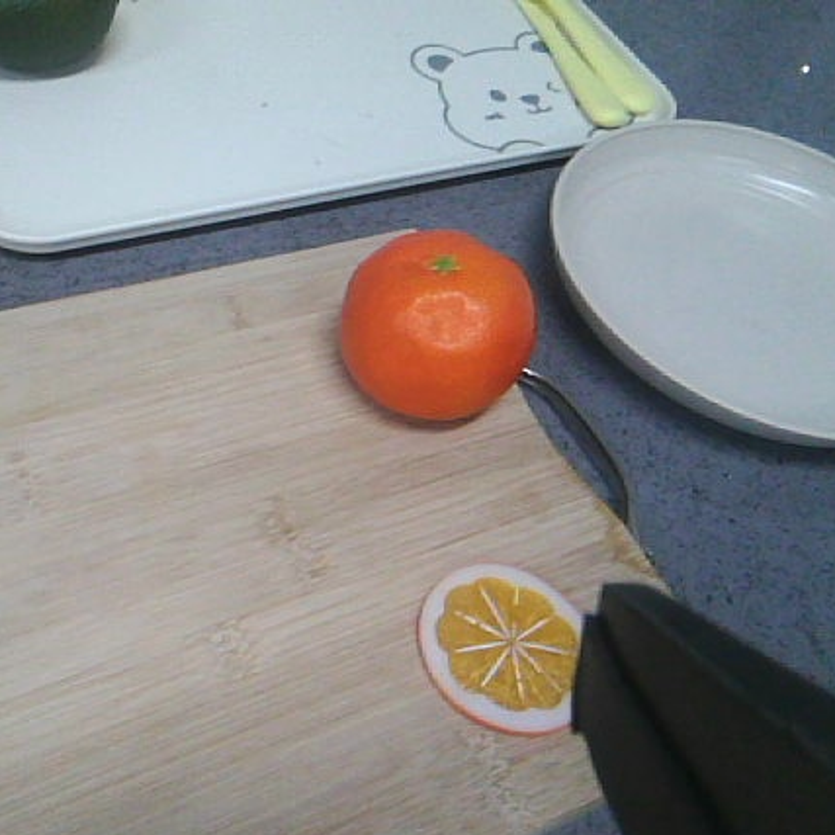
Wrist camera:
Does the hand's line of travel pass the wooden cutting board seen at [194, 542] at a distance of 2 inches or less?
(a) No
(b) Yes
Answer:
a
Looking at the gripper, is the plate seen at [734, 259] off to its left or its right?
(a) right
(b) left
Answer:
a
How far ahead of the fingertips, along the gripper's axis, is the plate seen at [734, 259]?
(a) 14.4 inches
(b) 8.3 inches
Answer:
a
how far till the fingertips are even with the wooden cutting board seen at [194, 542]
(a) 19.1 inches
(b) 7.5 inches
(c) 4.7 inches
(d) 11.9 inches
Answer:
b
